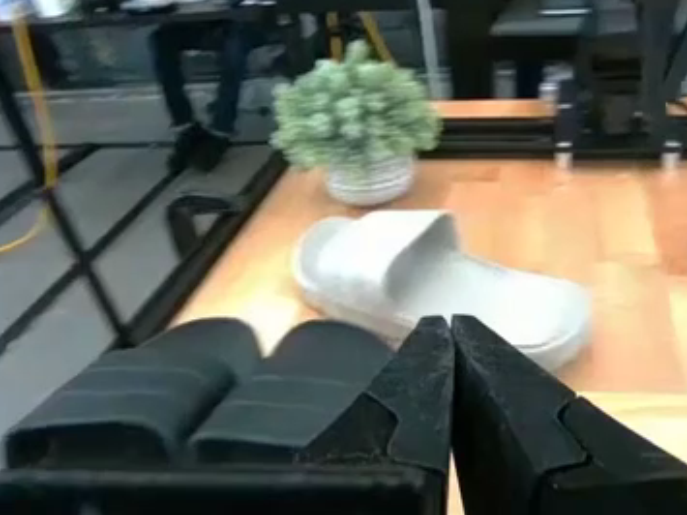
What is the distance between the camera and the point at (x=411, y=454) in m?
About 0.061 m.
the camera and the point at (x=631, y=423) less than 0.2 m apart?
No
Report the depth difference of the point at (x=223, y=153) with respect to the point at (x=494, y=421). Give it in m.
by 2.768 m
